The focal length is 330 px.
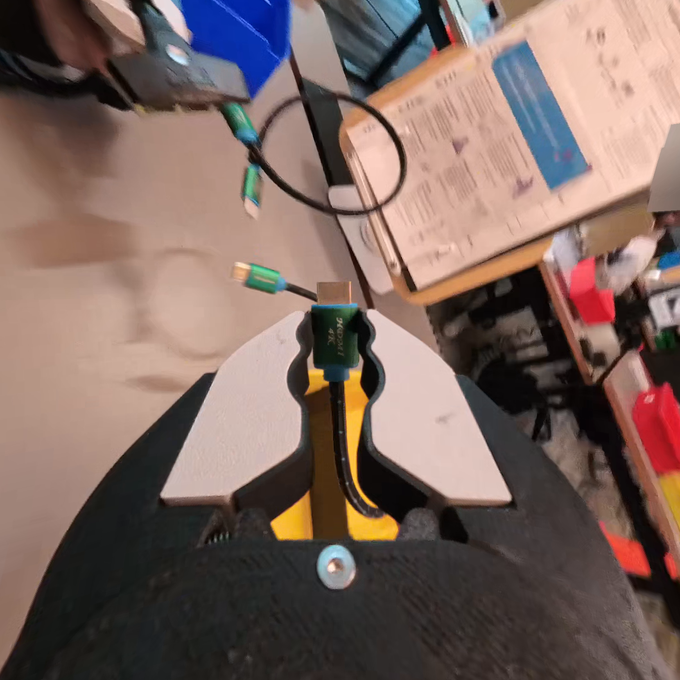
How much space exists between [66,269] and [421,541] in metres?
0.415

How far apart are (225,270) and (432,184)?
13.22 inches

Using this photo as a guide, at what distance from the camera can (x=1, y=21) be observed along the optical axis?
0.294 meters

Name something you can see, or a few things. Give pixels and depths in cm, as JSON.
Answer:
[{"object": "dangling green plug", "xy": [252, 186], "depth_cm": 25.8}, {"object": "tilted document stand", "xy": [517, 114], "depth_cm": 46.3}, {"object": "blue bin", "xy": [223, 8], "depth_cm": 43.0}]

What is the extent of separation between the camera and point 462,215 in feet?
1.629

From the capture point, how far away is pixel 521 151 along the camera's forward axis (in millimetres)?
466

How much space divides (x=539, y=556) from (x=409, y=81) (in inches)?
24.67

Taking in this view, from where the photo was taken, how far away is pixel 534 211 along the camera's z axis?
1.535 feet

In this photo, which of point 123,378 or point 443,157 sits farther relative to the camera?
point 443,157

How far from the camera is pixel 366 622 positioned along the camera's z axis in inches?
1.76

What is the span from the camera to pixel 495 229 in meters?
0.486

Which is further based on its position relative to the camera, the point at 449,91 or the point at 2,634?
the point at 449,91

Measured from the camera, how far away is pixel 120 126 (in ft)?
1.331

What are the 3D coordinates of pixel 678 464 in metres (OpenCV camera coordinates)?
(1.348, 0.494, 1.335)

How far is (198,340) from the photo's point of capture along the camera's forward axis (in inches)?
15.66

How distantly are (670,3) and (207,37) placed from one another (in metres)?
0.610

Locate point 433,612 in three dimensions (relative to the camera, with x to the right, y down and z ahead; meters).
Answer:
(0.013, 0.037, 0.046)

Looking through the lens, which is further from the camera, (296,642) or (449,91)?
(449,91)
